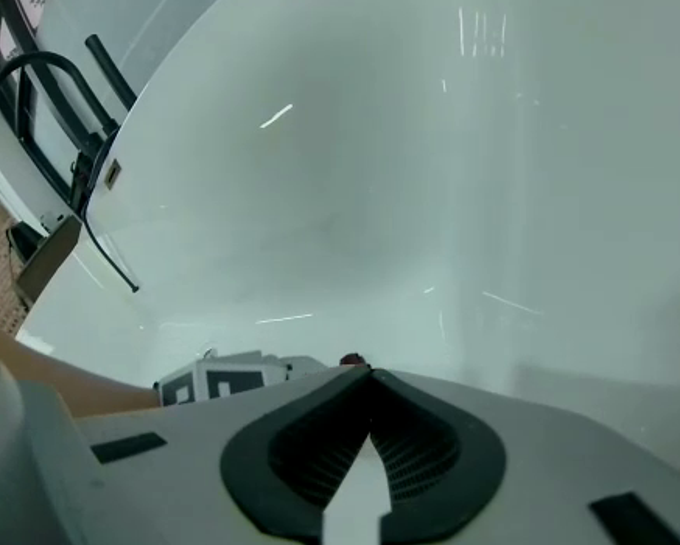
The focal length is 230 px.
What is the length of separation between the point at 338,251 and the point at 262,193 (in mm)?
133

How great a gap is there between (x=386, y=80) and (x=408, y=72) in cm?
2.3

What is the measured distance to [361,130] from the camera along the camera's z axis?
0.226 metres

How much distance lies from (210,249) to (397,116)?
36.8 centimetres

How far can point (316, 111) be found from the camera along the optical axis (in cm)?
22.3

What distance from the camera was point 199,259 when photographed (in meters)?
0.421

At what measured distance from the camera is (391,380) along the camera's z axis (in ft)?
0.302

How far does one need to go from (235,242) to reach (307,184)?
16.8 cm

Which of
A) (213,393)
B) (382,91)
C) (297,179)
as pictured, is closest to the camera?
(213,393)

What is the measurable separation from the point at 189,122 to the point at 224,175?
8.9cm

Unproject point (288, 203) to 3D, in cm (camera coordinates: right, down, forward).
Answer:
(-7.1, -9.2, 31.0)

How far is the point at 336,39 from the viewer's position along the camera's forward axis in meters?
0.166

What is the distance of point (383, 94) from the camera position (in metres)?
0.195

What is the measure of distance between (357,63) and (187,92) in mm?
221

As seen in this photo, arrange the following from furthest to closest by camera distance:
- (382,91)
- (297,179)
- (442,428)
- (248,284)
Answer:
(248,284) → (297,179) → (382,91) → (442,428)

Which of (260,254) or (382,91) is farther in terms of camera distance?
(260,254)

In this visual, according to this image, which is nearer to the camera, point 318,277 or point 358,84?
point 358,84

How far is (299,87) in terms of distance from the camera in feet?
0.682

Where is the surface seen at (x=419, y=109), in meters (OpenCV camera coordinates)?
(0.077, -0.166, 0.198)

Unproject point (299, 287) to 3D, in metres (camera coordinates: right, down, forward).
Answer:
(-0.065, 0.024, 0.381)

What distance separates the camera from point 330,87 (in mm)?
202

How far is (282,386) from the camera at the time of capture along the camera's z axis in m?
0.087

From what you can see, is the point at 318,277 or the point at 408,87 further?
the point at 318,277
